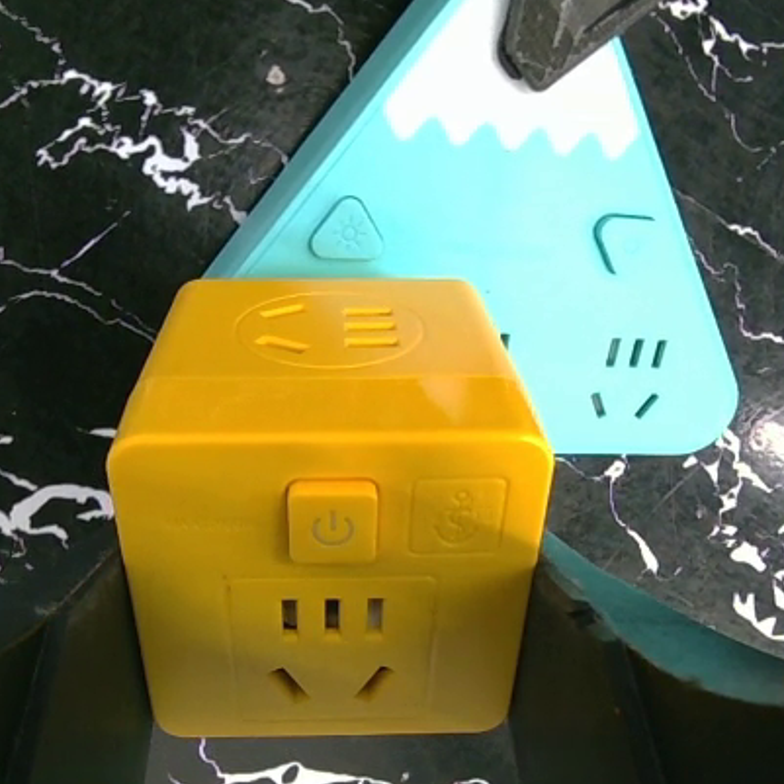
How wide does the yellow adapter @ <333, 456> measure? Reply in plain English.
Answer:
5.7cm
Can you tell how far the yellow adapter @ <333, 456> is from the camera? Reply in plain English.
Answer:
That's 9.7cm.
